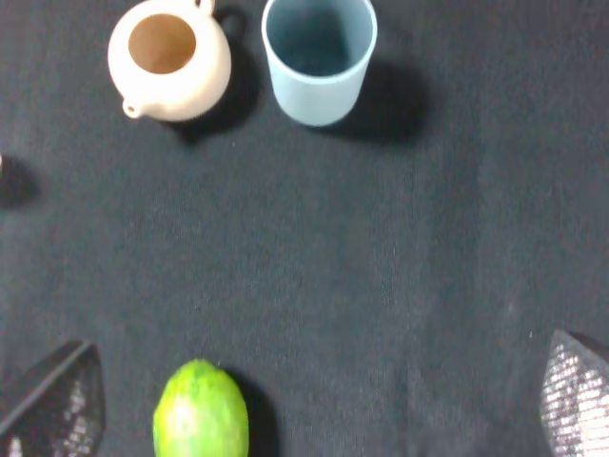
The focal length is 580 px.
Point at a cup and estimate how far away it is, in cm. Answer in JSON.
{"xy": [319, 59], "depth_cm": 46.2}
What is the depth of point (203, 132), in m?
0.461
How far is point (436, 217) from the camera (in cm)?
45.2
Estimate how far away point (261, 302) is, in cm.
44.0
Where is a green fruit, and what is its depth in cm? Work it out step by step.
Position in the image: (201, 410)
Edge pixels: (156, 407), (246, 407)
Apparent size = 246 - 156 = 90 px
Real size ≈ 5.9 cm
Depth = focal length · real size / apparent size = 580 · 5.9 / 90 = 38.0 cm
